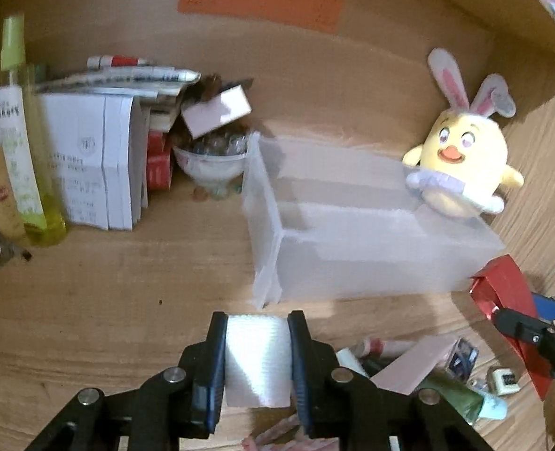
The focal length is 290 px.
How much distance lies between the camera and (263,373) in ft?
0.303

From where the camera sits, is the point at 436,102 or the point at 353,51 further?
the point at 436,102

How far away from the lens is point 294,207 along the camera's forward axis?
1.131ft

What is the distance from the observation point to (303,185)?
1.122 ft

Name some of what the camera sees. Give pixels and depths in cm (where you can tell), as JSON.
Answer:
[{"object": "green spray bottle", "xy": [24, 142], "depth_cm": 15.8}, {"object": "small pink box", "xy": [217, 108], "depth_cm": 29.6}, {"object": "pink card", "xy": [409, 367], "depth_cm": 14.6}, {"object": "green tube", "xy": [454, 397]}, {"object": "clear plastic bin", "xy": [353, 236]}, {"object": "braided pink cord", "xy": [287, 449]}]

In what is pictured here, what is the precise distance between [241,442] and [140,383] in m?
0.075

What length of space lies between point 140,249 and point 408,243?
22.8 cm

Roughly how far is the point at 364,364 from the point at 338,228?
6.86 inches

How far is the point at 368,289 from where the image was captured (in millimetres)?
240

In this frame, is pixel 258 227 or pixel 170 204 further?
pixel 170 204

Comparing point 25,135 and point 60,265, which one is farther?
point 60,265

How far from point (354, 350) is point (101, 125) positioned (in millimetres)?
269

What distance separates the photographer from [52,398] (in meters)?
0.118

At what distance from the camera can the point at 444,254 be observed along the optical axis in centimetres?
22.3

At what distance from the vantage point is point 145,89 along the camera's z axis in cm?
20.9

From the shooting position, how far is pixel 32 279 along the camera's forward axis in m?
0.184

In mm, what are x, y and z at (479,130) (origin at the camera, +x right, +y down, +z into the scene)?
(305, -148, 342)

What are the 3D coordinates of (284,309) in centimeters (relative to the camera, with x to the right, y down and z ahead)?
(0.6, 6.7, 22.5)
